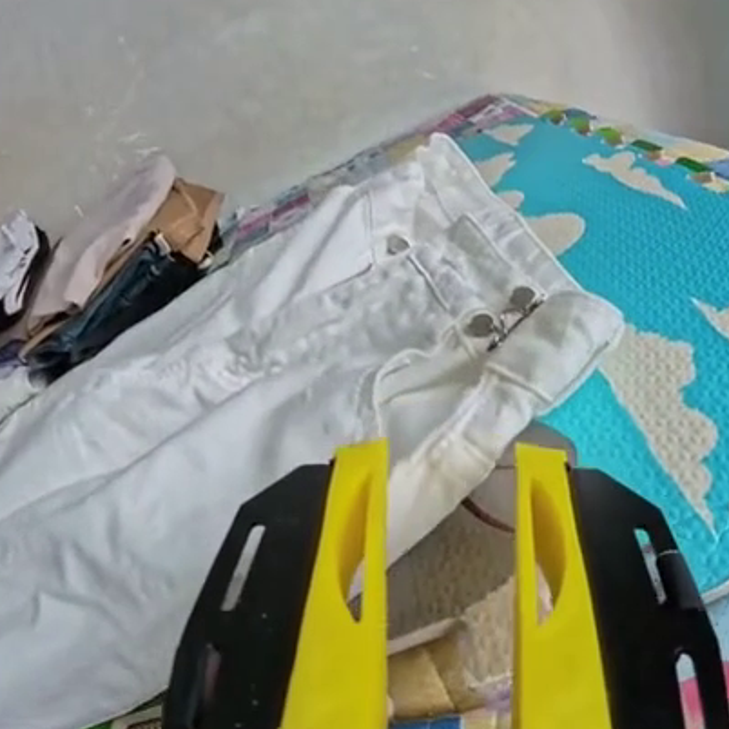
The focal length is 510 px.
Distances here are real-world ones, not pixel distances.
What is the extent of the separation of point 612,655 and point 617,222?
50.6cm

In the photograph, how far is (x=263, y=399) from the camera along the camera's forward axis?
436 mm

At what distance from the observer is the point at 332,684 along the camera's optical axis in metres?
0.063

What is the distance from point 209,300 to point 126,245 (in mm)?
331

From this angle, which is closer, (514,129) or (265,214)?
(514,129)

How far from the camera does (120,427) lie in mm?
509

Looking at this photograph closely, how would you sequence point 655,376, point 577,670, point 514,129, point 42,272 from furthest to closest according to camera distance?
point 42,272 → point 514,129 → point 655,376 → point 577,670

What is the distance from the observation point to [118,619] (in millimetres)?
334

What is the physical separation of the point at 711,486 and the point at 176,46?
1326 millimetres

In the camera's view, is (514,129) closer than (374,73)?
Yes

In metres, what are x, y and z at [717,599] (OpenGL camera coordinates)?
(0.194, -0.126, -0.218)

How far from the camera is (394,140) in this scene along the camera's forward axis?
1226 mm

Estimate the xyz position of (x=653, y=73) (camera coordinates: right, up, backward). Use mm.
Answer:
(824, 924, -1283)

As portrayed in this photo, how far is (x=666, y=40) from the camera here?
122.7cm

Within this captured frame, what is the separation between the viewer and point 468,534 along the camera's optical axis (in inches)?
11.32

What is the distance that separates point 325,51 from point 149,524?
1163 millimetres

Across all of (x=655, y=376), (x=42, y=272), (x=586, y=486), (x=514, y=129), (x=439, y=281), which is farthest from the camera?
(x=42, y=272)

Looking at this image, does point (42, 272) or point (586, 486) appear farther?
point (42, 272)

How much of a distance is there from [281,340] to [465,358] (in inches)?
9.06

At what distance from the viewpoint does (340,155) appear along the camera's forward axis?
128.5cm

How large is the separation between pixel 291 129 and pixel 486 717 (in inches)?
50.55

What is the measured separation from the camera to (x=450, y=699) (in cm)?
25.4

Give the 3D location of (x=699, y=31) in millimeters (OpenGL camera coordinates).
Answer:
(971, 1097, -1217)
